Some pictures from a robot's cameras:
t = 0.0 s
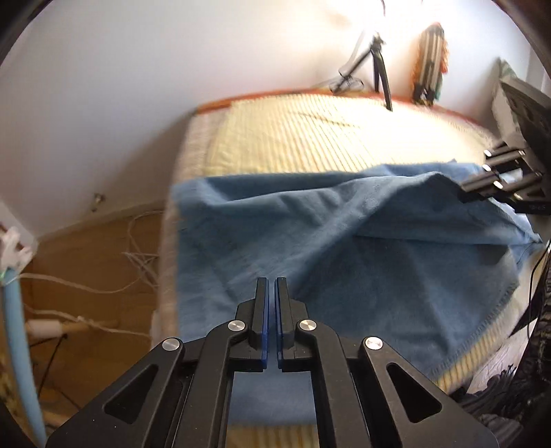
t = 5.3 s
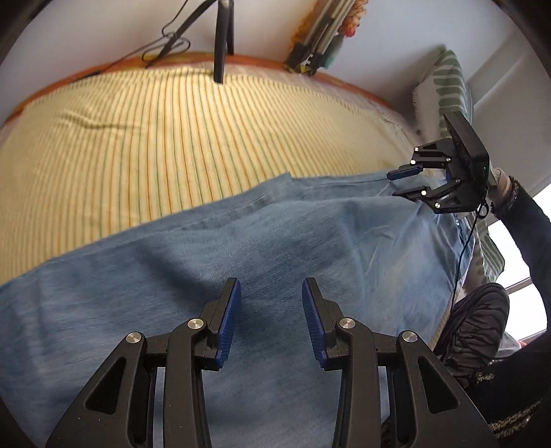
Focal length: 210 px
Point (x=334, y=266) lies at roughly 16 cm from the camera.
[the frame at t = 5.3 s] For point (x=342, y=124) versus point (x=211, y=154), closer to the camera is point (x=211, y=154).
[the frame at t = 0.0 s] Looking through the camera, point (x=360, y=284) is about 15 cm away.
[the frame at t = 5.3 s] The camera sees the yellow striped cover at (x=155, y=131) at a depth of 17 cm.
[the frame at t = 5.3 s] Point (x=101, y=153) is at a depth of 14 cm.
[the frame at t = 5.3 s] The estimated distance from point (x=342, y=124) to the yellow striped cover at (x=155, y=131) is 28 cm.
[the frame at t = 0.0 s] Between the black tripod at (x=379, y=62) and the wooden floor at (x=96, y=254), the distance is 103 cm.
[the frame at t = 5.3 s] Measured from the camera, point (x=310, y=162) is 22 cm away.
